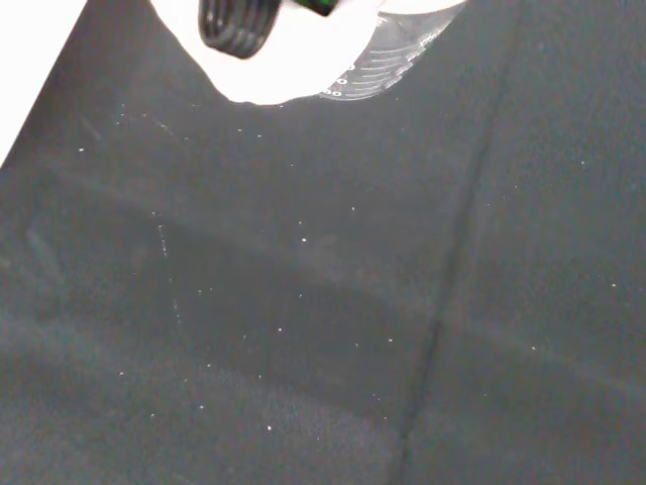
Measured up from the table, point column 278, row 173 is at 0.0 inches.
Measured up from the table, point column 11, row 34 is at 1.9 inches.
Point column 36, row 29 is 1.7 inches above the table.
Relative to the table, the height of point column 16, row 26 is 2.0 inches.
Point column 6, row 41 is 1.9 inches above the table.
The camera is 12.9 inches above the table.
